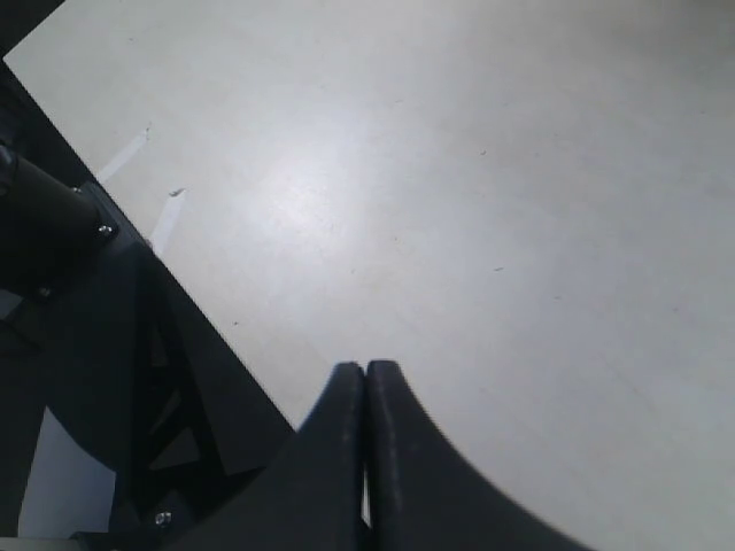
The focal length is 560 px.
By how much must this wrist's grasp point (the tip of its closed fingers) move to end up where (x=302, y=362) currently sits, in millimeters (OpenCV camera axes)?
(-43, 44, 270)

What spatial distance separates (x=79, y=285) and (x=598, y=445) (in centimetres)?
41.2

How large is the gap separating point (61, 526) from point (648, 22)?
1.675ft

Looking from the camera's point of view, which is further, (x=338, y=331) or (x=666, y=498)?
(x=338, y=331)

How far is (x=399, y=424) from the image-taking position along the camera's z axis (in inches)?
3.49

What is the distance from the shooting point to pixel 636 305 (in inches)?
12.73

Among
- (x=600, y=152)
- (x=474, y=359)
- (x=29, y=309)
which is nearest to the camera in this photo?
(x=474, y=359)

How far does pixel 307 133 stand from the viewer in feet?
1.630

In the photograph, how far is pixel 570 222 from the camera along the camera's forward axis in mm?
363

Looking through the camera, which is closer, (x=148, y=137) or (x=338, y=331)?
(x=338, y=331)

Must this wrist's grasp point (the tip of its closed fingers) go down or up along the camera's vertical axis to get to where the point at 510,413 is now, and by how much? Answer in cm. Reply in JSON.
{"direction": "down", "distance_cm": 6.0}

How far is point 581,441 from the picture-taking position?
302 mm

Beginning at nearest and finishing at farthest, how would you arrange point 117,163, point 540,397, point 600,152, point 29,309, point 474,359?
point 540,397 → point 474,359 → point 600,152 → point 29,309 → point 117,163

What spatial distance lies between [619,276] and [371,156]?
209mm

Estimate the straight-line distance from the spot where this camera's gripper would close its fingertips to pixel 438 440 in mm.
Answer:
37

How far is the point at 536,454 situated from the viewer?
0.307m

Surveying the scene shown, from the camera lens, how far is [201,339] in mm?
463

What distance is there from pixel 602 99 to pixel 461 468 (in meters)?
0.380

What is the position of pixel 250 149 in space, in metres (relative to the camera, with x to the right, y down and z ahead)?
(-0.105, -0.093, 0.516)

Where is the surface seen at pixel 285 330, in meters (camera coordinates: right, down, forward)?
(-0.058, 0.057, 0.408)

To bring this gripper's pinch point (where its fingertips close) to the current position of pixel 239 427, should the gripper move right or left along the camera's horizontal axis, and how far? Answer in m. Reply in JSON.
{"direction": "left", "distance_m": 0.096}

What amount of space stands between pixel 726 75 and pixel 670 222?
115 mm

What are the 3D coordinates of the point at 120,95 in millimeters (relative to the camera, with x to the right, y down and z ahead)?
(-278, -176, 645)

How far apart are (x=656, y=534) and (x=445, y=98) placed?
325 millimetres

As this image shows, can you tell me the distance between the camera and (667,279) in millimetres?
324

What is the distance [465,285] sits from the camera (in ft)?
1.215
